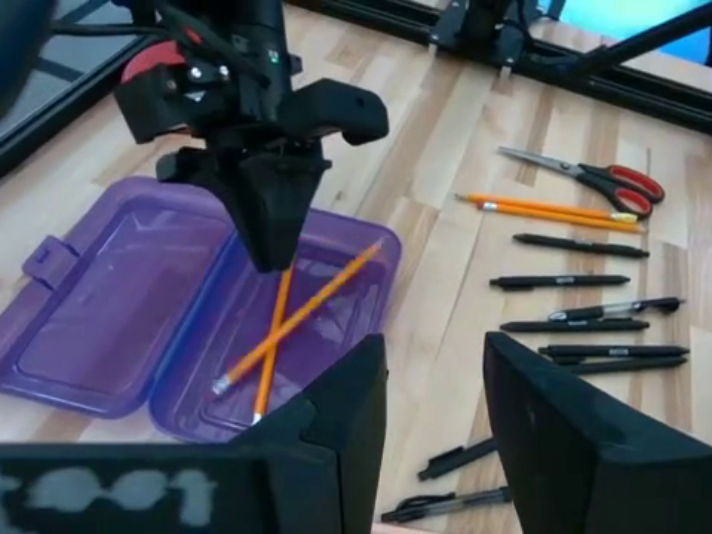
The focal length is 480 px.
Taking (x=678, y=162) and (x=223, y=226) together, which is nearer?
(x=223, y=226)

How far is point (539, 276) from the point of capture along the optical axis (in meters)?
0.449

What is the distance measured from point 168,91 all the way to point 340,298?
219mm

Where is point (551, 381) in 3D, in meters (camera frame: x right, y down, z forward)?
(0.032, 0.019, 0.077)

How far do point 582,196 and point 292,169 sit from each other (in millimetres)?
363

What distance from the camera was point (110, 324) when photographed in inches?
15.89

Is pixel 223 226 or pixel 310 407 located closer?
pixel 310 407

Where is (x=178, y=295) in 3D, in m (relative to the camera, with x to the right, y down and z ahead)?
(-0.149, 0.025, 0.420)

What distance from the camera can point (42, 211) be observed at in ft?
1.533

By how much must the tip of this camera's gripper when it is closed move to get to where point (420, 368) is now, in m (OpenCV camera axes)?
(0.035, 0.064, 0.287)

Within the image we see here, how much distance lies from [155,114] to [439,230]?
0.289 m

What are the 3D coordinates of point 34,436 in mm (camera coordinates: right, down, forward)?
(-223, 119, 352)

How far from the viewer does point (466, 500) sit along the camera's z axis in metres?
0.334

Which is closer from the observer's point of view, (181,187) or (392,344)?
(392,344)

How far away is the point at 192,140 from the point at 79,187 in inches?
4.74

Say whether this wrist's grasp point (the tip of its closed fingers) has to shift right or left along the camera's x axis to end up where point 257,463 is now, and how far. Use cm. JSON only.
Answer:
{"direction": "left", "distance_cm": 2.7}

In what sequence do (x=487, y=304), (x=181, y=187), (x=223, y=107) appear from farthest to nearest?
(x=181, y=187), (x=487, y=304), (x=223, y=107)

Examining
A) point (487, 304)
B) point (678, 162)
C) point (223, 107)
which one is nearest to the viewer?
point (223, 107)

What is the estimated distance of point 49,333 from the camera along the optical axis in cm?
39.4

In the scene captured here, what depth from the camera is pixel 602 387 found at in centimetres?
39.3

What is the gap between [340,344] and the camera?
1.317ft

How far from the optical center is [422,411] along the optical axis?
0.374m

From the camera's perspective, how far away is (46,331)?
0.395m

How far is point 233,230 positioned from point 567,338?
1.025 feet

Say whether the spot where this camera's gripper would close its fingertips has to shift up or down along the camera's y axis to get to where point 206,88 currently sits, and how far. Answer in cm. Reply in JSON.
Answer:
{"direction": "up", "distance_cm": 12.3}

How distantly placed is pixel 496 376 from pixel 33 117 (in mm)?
578

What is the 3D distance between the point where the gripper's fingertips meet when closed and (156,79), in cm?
23.9
